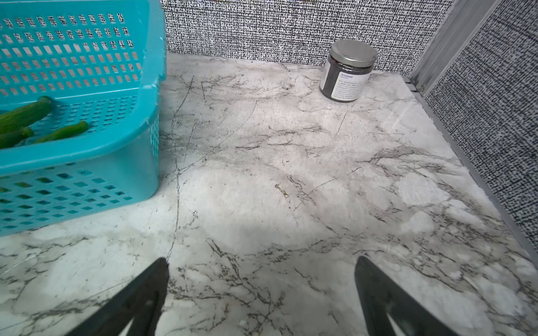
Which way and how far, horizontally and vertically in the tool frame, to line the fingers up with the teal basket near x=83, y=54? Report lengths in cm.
23.2 cm to the left; 9.6 cm up
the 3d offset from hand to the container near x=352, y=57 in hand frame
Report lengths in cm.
12.2 cm to the right; 9.3 cm up; 22.9 cm forward
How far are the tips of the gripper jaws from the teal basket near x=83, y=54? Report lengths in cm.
approx. 32.7 cm
